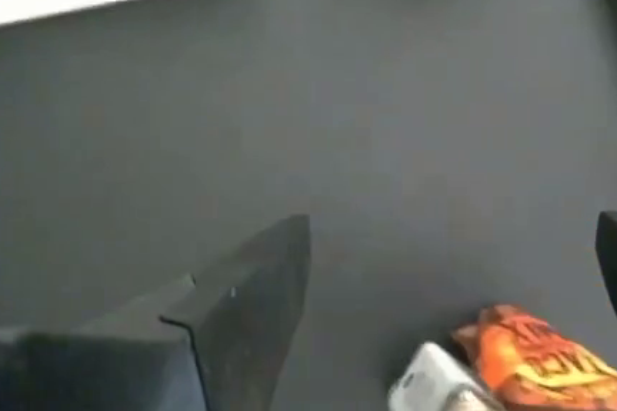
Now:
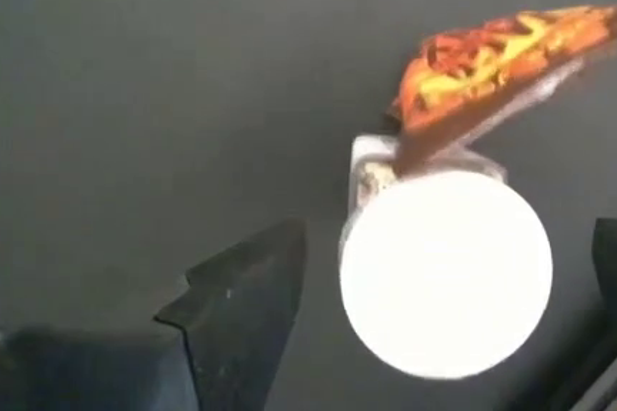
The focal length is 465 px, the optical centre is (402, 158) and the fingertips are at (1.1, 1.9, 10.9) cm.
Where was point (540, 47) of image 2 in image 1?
[590, 390]
